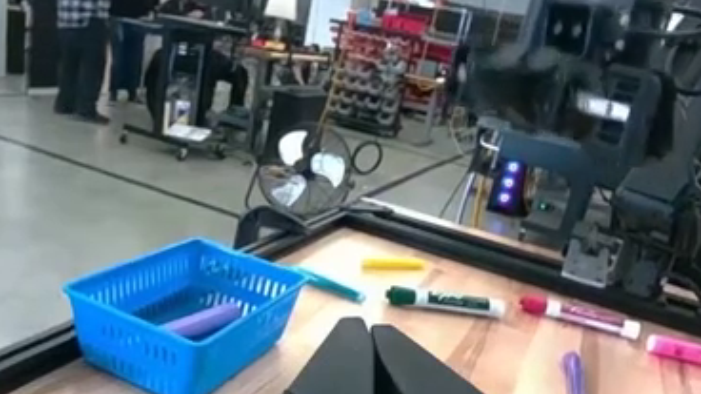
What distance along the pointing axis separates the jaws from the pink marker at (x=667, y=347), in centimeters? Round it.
~31 cm
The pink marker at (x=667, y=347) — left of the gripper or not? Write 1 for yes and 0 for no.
0
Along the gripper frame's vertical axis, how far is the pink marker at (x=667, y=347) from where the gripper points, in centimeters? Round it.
18 cm down
